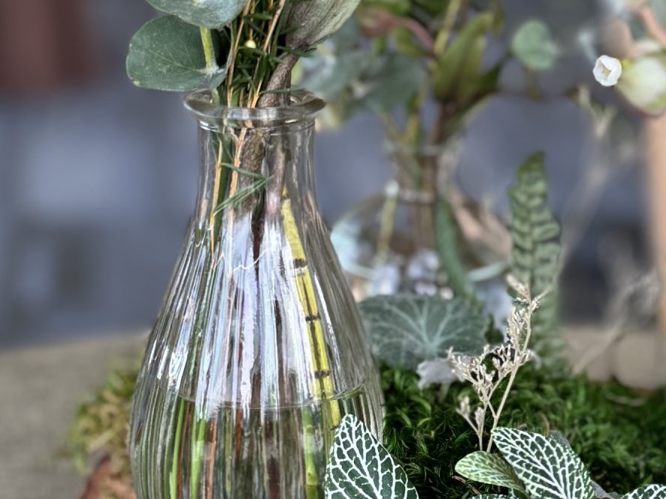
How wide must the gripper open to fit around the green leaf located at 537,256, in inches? Around 0.6 in.
